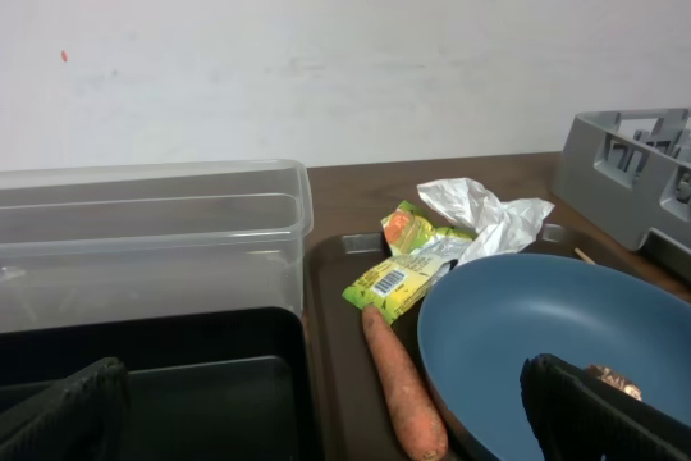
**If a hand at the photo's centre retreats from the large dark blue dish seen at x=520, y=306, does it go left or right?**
left

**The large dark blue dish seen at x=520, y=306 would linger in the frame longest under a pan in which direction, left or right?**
right

